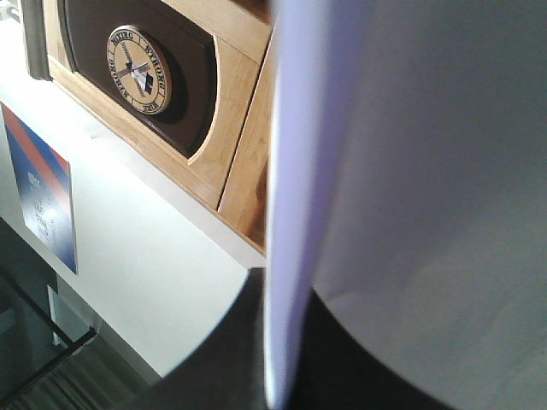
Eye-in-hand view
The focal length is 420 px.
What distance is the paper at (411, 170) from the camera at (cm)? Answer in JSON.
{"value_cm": 37.4}
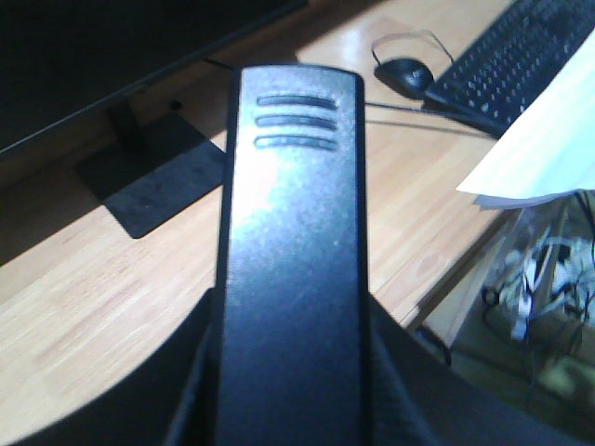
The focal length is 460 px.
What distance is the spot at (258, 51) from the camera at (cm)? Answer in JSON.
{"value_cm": 83.5}
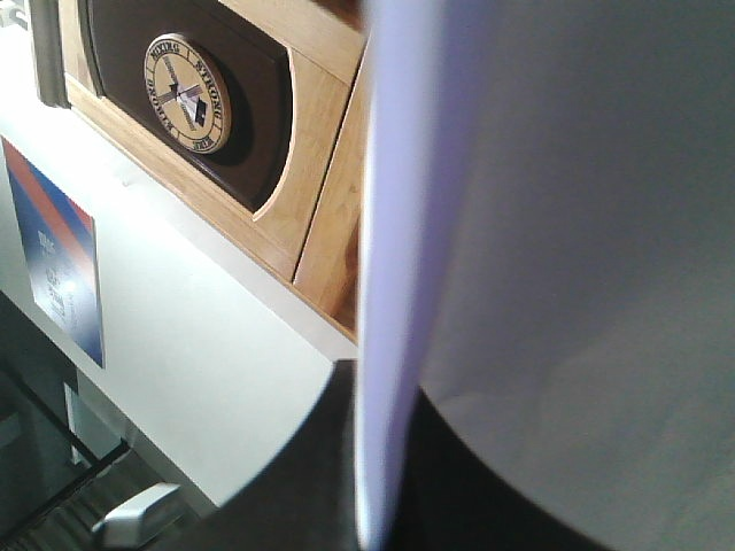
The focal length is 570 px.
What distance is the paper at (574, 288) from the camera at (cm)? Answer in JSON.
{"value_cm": 35.3}
